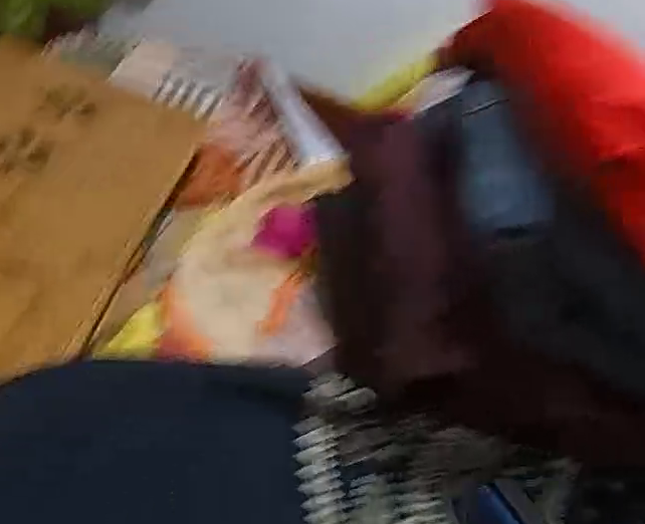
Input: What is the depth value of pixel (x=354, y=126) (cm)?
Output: about 96.4 cm
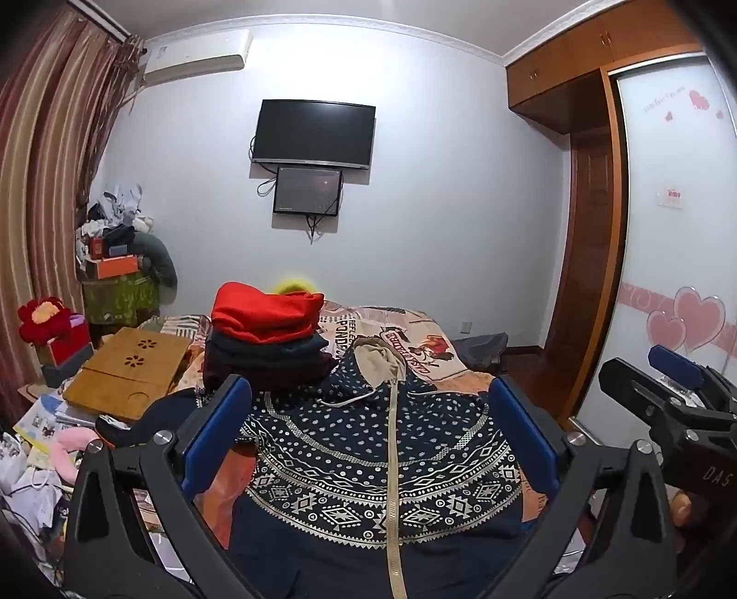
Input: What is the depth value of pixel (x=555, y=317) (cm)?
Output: about 205.6 cm
